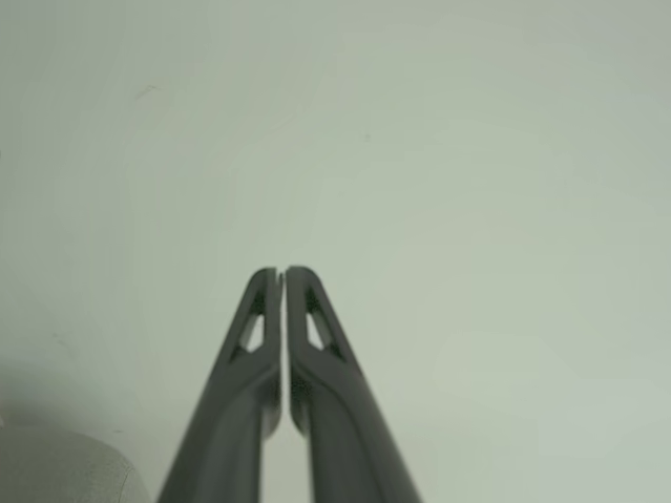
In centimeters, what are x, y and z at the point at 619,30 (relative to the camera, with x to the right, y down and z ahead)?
(29.0, -22.8, 55.4)

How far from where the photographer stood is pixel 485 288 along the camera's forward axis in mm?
724

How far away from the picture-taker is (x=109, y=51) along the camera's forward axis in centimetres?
50.1

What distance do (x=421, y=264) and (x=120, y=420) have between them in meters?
0.55

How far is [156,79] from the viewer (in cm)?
52.3

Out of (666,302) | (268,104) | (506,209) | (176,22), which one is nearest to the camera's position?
(176,22)

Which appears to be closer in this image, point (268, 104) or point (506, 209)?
point (268, 104)

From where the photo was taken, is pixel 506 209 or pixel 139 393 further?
pixel 139 393

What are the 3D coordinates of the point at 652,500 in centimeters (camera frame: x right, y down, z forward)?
(58.6, 46.3, 101.5)

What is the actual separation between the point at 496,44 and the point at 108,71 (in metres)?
0.41

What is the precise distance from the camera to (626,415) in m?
0.88

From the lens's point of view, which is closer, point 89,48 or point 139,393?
point 89,48

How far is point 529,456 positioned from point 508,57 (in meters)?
0.69

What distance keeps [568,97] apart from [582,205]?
0.14 metres

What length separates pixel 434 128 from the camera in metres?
0.59

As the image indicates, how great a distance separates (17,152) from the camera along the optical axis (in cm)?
54.8

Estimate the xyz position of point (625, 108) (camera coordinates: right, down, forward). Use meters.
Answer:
(0.319, -0.159, 0.601)

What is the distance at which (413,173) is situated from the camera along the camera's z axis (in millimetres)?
621

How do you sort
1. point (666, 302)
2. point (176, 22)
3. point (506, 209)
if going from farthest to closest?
1. point (666, 302)
2. point (506, 209)
3. point (176, 22)

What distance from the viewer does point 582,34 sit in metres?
0.55

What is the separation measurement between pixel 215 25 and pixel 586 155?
0.44 meters

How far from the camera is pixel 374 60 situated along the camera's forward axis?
1.777 ft

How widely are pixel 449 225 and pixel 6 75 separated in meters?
0.54
